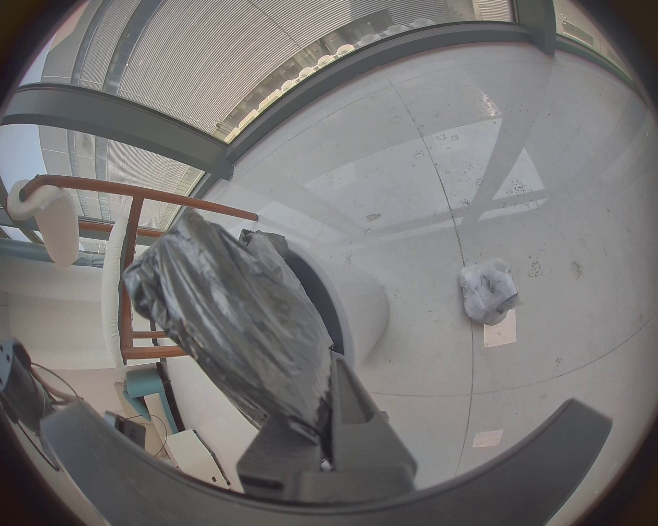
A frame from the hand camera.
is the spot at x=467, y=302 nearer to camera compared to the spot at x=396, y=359 yes
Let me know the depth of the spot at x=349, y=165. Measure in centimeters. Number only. 42.4
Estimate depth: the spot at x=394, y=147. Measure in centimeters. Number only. 36.5
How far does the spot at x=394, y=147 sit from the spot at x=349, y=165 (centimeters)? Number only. 12.3
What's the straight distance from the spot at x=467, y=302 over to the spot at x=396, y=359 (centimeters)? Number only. 18.1
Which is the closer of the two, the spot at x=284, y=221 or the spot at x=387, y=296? spot at x=387, y=296
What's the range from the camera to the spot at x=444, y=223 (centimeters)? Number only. 30.8
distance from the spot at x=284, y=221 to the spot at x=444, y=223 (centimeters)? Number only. 41.9
